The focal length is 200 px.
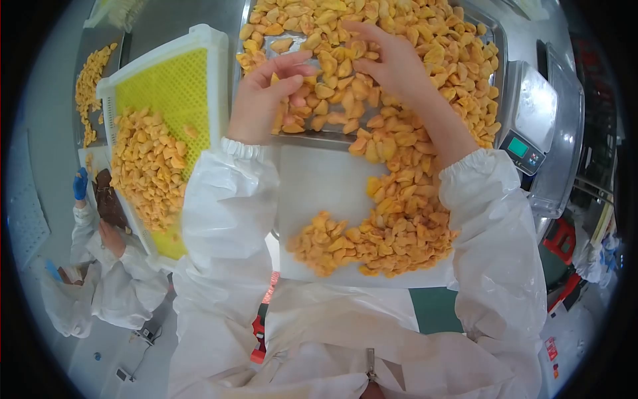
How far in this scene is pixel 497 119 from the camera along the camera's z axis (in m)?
0.250

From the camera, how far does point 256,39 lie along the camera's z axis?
23.9 centimetres

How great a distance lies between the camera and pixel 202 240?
0.191 m

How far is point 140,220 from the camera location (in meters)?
0.406

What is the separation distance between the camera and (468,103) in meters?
0.237

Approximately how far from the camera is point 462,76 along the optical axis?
22.3cm

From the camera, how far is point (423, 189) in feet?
0.950

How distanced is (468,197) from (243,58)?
13.98 inches

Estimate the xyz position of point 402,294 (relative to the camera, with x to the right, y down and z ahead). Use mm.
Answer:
(202, 251, 426)

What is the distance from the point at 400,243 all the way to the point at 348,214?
101 millimetres

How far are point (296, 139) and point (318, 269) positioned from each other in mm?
252

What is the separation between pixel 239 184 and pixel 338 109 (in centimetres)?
20.3

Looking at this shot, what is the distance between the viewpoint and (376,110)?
0.291 meters

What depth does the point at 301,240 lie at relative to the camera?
355 millimetres

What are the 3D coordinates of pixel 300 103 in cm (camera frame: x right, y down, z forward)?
(-2.2, -9.9, 21.1)

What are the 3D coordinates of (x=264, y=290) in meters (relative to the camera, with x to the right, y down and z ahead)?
(-0.075, 0.132, 0.246)

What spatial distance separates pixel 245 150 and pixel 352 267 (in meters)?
0.339
